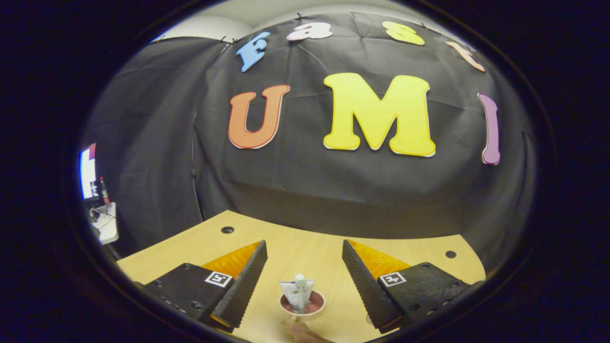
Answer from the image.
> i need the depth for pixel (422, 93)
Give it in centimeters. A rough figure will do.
32cm
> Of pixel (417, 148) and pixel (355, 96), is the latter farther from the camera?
Yes
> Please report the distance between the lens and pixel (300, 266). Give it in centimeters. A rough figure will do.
37cm
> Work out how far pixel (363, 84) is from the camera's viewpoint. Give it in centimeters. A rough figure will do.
40cm
